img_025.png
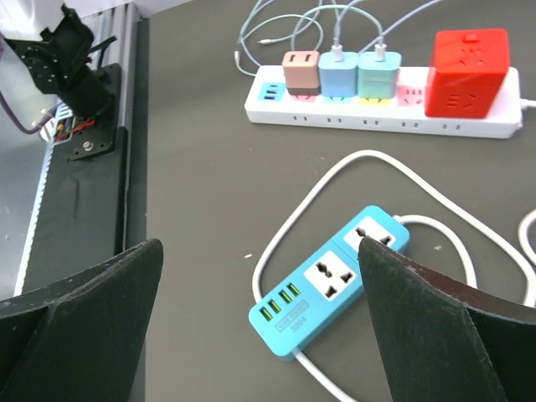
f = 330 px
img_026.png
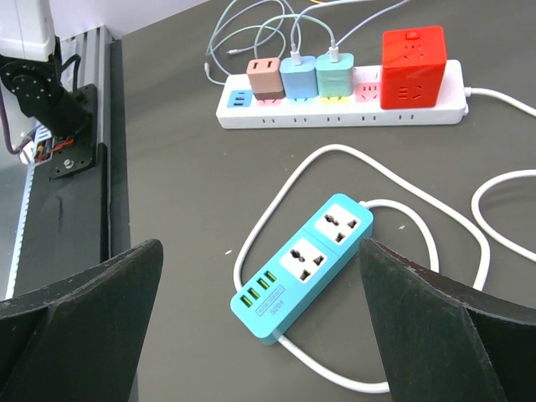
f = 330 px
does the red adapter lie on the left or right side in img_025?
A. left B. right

B

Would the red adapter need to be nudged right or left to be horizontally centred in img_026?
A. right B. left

B

